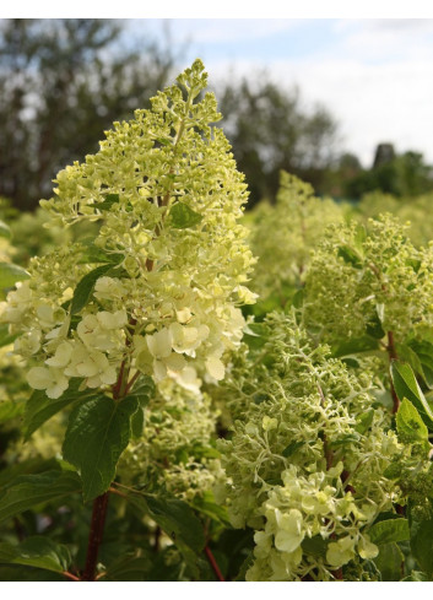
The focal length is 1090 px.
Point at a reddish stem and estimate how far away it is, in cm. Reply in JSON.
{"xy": [95, 536], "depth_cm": 80.2}
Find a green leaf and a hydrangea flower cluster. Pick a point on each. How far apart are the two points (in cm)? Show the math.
Green leaf: at (98, 441), depth: about 73.0 cm
Hydrangea flower cluster: at (304, 459), depth: about 68.4 cm
Difference across the image: about 13.5 cm
Depth difference = 73.0 - 68.4 = 4.6 cm
Total distance = sqrt(difference across the image^2 + depth difference^2) = sqrt(13.5^2 + 4.6^2) = 14.3 cm
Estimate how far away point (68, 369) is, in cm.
71.0
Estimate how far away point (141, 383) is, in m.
0.78
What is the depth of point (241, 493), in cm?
70.5
